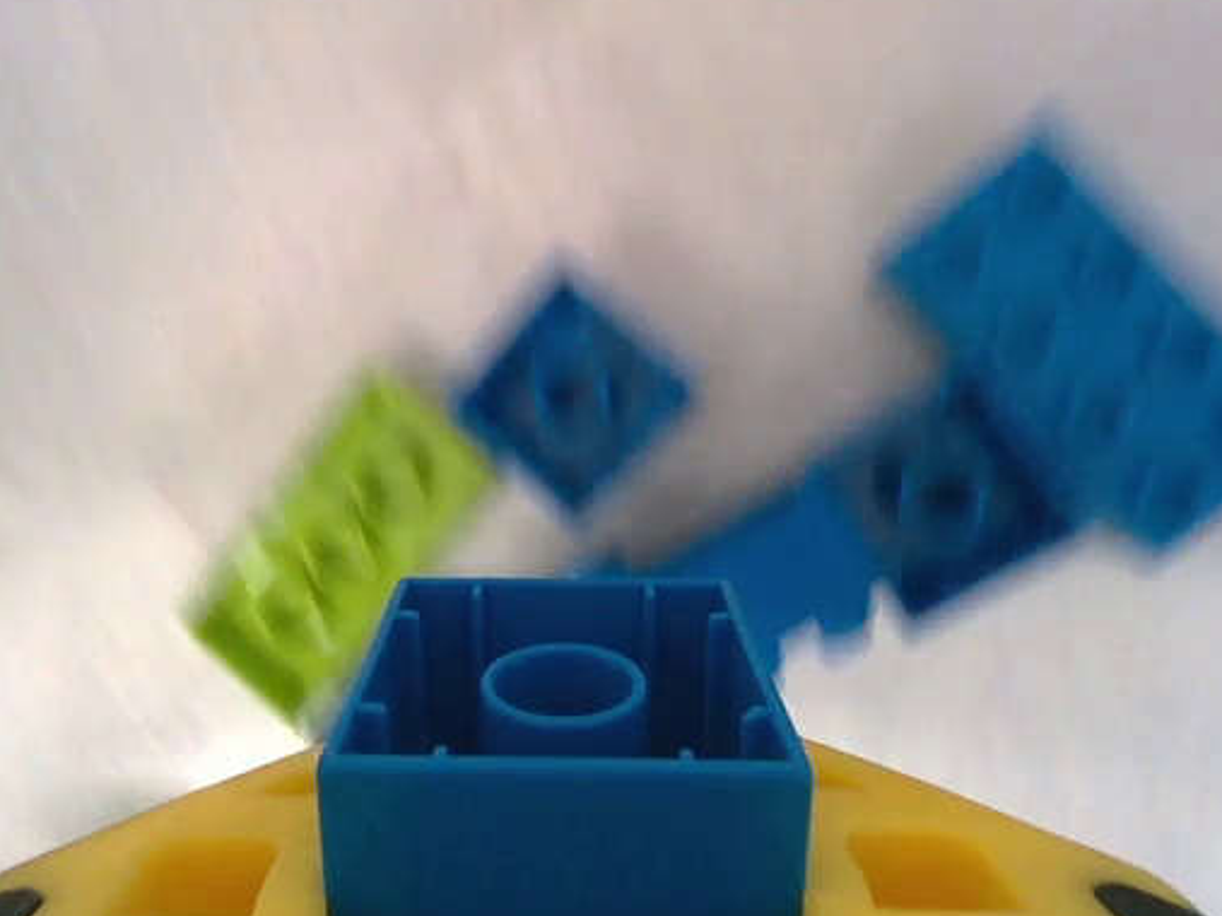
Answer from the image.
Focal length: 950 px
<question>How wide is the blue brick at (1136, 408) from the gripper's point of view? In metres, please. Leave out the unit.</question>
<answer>0.033</answer>
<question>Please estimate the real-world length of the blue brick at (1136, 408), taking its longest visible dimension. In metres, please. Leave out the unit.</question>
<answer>0.061</answer>
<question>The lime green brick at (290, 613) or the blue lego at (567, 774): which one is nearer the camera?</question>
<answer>blue lego</answer>
